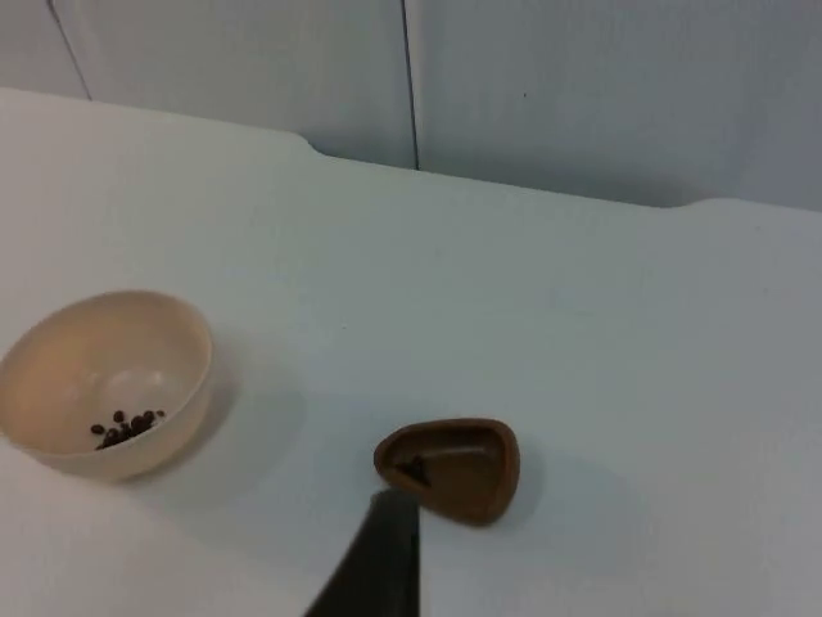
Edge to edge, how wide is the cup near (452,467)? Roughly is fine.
Maybe 91 millimetres.
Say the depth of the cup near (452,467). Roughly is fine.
521 millimetres, roughly.
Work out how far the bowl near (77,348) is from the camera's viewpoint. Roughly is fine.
The camera is 574 millimetres from the bowl near (77,348).
